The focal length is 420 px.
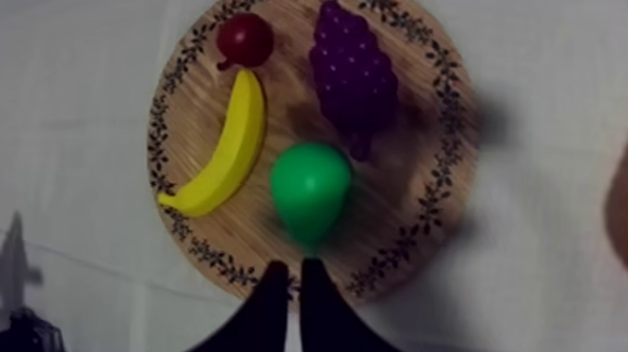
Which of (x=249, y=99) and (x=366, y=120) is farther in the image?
(x=249, y=99)

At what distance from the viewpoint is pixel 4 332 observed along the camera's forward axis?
380mm

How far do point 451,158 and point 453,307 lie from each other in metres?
0.120

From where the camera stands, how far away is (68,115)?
44.3 centimetres

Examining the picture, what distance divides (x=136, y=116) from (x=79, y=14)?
0.191 metres

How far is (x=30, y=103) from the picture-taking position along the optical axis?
473 millimetres

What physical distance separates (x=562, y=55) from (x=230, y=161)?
0.293 meters

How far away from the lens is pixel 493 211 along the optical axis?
0.999 feet

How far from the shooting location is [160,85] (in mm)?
391

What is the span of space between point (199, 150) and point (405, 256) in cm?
21.2

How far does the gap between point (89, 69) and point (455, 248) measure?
0.441 meters

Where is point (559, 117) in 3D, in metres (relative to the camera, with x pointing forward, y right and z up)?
(0.290, 0.199, 0.048)

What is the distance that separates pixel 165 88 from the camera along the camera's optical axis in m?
0.391

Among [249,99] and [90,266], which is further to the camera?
[90,266]

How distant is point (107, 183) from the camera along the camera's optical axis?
42.0cm

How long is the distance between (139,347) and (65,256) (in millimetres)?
152

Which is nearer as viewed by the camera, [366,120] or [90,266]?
[366,120]

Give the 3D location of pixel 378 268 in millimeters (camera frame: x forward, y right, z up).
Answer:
(321, 52, -73)

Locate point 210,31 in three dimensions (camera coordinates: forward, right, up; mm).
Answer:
(378, -100, 142)

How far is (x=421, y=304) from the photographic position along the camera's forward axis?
1.043 feet

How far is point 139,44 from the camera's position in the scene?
409 millimetres
